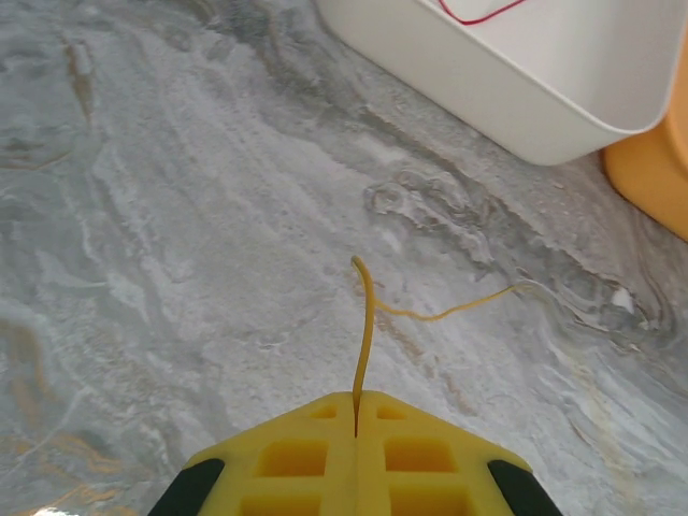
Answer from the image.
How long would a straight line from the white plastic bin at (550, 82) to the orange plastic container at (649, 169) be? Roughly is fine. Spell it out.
Eleven centimetres.
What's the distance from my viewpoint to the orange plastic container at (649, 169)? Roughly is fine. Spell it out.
Thirty-one centimetres.
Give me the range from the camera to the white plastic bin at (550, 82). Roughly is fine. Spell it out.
Thirty-five centimetres.
